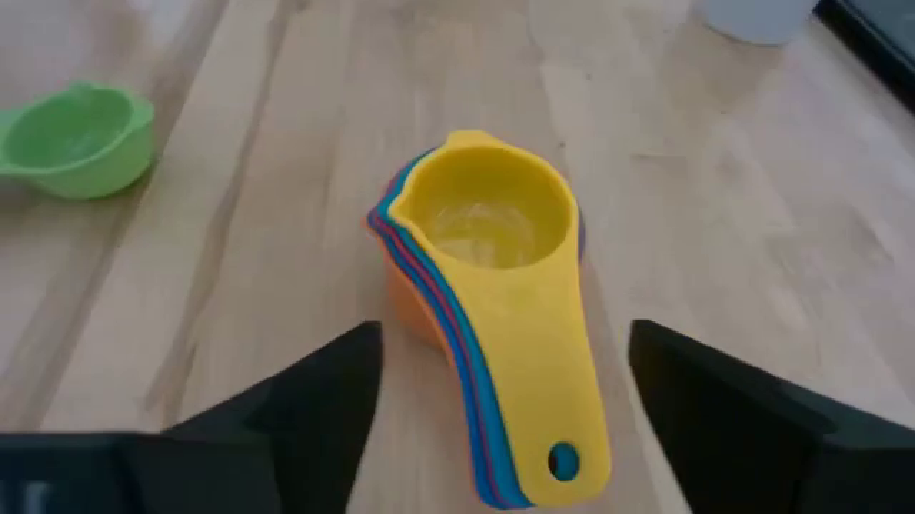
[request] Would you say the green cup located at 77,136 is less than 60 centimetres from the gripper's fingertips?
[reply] Yes.
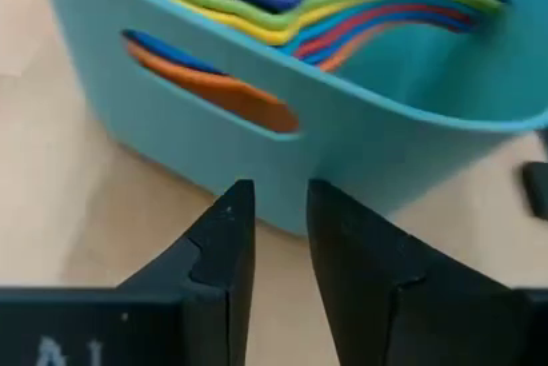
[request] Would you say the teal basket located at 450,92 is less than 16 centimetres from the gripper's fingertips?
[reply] Yes.
